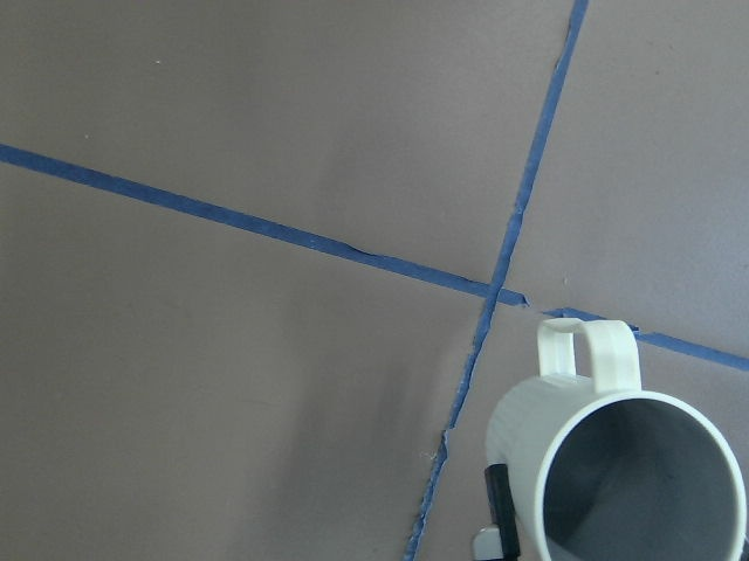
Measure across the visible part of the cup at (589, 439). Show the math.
Actual size ≈ 9.9 cm
Endpoints: (487, 439), (725, 439)
Size in the image = 725 − 487 = 238 px
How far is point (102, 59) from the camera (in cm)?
32.0
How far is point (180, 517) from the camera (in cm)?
36.3
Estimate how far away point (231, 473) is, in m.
0.366
